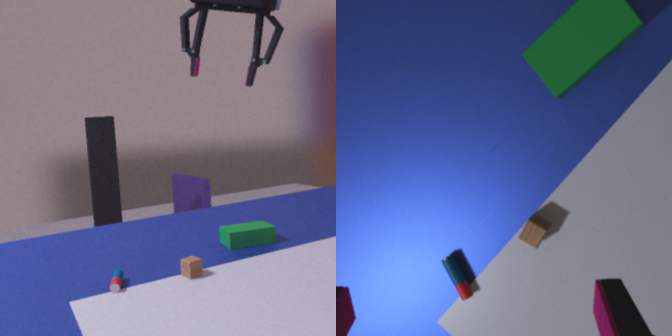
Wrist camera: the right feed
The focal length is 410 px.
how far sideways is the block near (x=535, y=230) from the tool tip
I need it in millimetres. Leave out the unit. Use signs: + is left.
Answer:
-36
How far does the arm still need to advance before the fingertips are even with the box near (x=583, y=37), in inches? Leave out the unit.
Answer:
10.2
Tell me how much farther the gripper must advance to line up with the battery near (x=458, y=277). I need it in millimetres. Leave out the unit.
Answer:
266
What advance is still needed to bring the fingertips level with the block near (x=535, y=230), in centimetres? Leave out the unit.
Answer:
24.1
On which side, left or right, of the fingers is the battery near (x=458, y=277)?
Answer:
left
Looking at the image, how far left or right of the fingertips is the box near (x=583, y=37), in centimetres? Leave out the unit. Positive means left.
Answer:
-7.3
